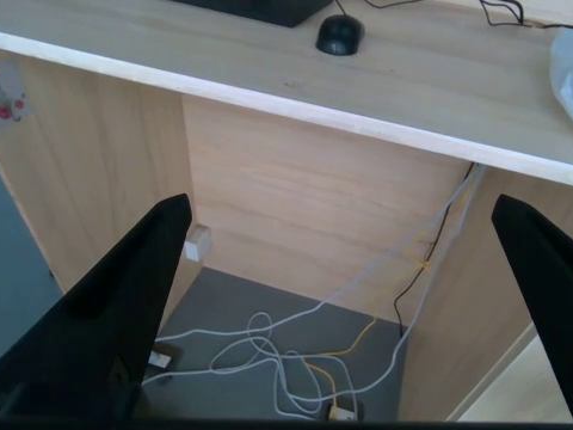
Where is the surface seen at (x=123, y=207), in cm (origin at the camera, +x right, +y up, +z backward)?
(-33.6, 1.5, -83.4)

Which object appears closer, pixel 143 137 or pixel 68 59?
pixel 68 59

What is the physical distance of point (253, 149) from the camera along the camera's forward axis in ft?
3.147

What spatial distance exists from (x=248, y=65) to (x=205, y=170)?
691 mm

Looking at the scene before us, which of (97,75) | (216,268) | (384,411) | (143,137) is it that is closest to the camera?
(97,75)

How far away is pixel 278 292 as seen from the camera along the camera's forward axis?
1274mm

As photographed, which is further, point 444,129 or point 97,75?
point 97,75

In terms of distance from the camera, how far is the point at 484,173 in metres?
0.786

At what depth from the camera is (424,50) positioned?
453 millimetres

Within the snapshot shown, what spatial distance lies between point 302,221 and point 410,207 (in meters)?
0.293

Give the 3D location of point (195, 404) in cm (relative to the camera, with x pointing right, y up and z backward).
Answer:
(-24.5, -51.1, -105.7)

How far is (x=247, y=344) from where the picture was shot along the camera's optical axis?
3.812 ft

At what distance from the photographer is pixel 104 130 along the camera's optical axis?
71.2cm

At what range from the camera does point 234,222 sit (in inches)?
45.12

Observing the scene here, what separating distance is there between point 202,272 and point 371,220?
0.624 m

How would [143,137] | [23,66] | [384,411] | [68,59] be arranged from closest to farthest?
[68,59], [23,66], [143,137], [384,411]

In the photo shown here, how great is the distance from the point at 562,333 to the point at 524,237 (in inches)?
1.14

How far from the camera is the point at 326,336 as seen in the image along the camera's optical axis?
117.4 cm

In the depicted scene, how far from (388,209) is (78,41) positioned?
2.444ft

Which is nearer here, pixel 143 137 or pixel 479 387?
pixel 479 387

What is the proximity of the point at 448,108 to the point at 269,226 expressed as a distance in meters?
0.810

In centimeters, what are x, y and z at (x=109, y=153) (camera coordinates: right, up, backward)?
(-32.5, 11.2, -74.2)

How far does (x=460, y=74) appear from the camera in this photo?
407 mm
